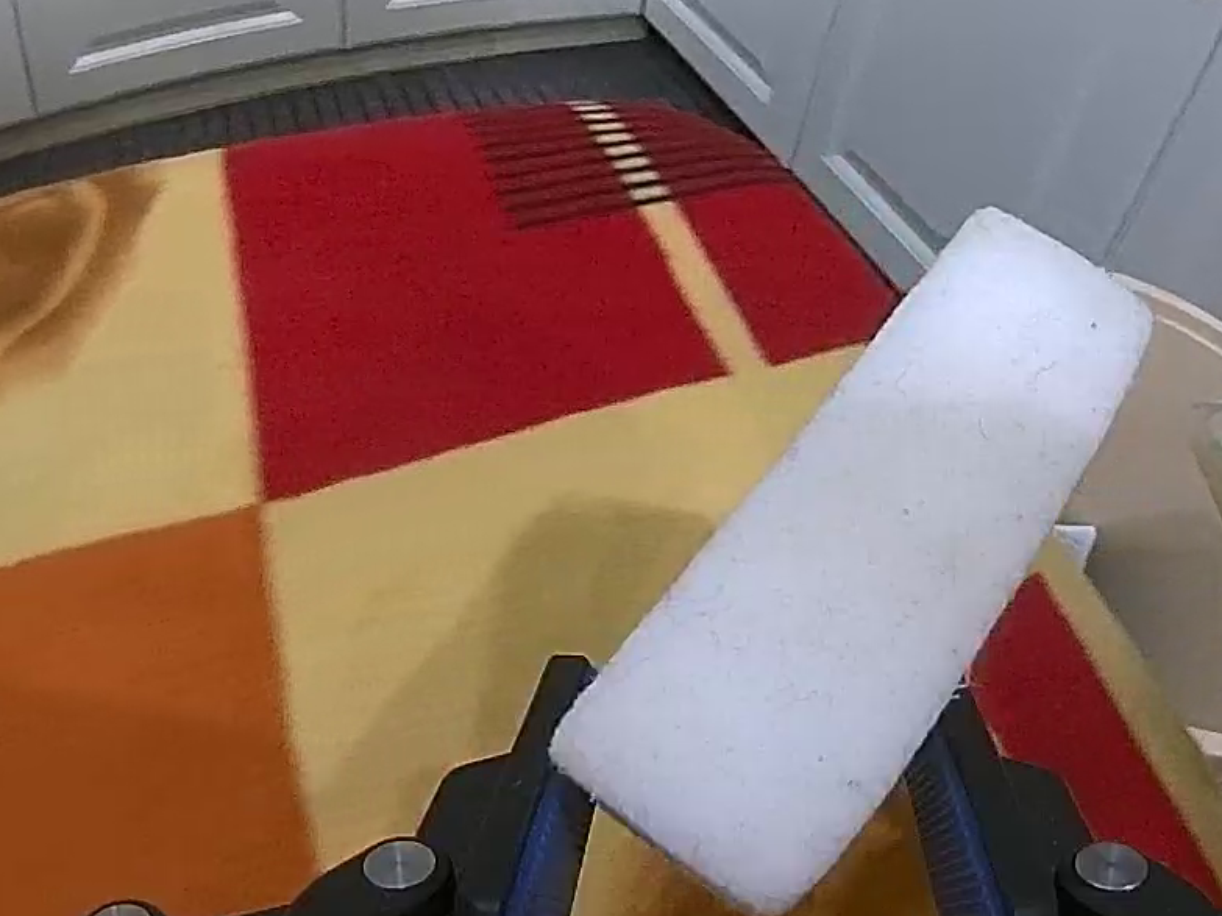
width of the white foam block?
3 centimetres

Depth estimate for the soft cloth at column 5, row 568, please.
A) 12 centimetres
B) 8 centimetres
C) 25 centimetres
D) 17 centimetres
D

